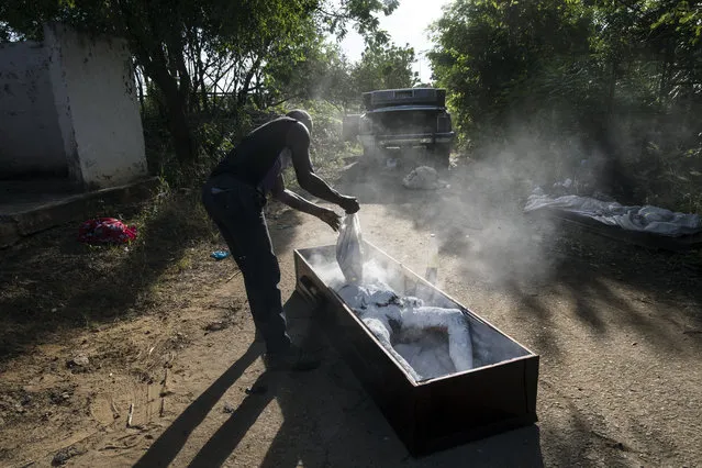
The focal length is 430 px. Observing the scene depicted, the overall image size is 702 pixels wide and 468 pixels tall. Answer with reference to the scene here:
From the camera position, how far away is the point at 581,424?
96.8 inches

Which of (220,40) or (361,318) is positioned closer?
(361,318)

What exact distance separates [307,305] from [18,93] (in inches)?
228

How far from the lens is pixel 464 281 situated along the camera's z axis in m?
4.51

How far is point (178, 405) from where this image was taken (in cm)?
278

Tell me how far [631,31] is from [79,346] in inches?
353

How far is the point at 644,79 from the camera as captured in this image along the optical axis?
294 inches

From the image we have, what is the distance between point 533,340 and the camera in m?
3.36

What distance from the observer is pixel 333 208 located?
25.4ft

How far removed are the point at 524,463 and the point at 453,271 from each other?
268cm

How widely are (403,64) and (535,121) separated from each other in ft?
73.5

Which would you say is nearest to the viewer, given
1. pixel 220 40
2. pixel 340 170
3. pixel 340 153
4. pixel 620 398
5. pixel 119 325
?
pixel 620 398

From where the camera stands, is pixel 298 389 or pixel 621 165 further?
pixel 621 165

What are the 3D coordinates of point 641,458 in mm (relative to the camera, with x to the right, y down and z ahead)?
(1510, 1170, 2215)

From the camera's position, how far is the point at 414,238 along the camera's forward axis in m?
5.98

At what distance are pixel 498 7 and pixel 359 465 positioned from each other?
1082 cm

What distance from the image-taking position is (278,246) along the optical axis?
5.87m

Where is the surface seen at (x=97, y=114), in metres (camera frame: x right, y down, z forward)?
(-3.47, -1.63, 5.82)

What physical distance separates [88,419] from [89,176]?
4.07 meters

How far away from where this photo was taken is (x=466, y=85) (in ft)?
39.2

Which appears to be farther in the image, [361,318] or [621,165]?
[621,165]

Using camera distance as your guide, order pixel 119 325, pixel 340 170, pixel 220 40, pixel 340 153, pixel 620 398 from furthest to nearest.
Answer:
1. pixel 340 153
2. pixel 340 170
3. pixel 220 40
4. pixel 119 325
5. pixel 620 398

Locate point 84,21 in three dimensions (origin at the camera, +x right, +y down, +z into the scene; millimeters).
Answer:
(-3461, -2756, 5516)
